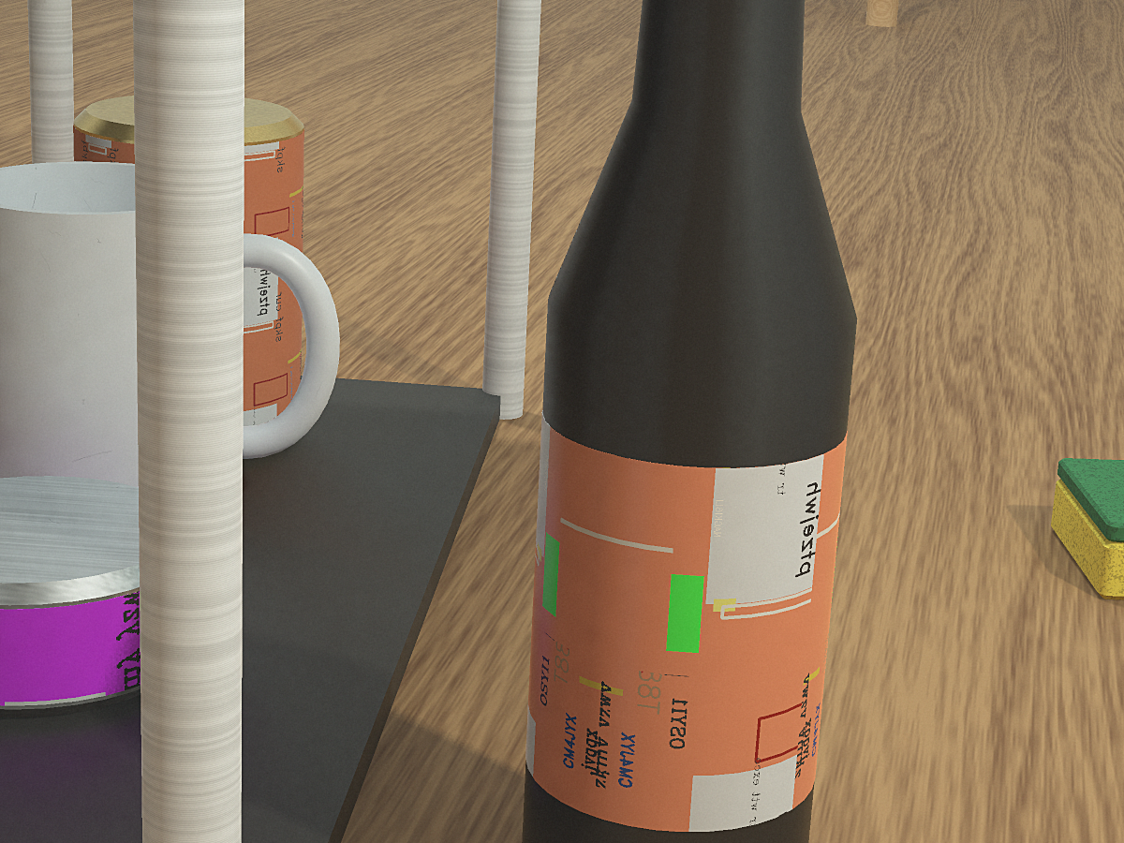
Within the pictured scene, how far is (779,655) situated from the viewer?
0.420m

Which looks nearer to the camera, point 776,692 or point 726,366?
point 726,366

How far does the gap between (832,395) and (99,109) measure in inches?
14.46

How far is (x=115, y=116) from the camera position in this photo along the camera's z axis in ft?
2.271

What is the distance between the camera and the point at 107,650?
527 millimetres

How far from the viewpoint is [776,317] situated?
39.8 cm

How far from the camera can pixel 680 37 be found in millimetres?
395

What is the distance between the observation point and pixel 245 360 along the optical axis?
0.704 meters

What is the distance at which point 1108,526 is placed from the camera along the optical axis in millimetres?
653

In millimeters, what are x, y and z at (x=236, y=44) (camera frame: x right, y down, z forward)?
(-45, -52, 302)

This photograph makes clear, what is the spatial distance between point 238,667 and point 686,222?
121mm

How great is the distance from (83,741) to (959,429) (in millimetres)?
406

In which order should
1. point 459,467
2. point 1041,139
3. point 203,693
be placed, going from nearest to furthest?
point 203,693 < point 459,467 < point 1041,139

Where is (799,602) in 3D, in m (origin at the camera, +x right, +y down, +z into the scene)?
(0.046, 0.035, 0.419)

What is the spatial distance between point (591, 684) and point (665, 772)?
0.073ft

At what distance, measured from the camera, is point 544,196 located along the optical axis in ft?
3.893

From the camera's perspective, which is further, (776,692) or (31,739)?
(31,739)

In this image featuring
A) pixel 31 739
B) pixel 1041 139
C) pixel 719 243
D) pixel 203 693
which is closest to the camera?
pixel 203 693

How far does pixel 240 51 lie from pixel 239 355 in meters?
0.044

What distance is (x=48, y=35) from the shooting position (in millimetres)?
774

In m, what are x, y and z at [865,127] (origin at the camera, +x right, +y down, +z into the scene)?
(0.202, -0.195, 1.447)

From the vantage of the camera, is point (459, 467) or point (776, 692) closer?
point (776, 692)

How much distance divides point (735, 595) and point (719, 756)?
0.110ft
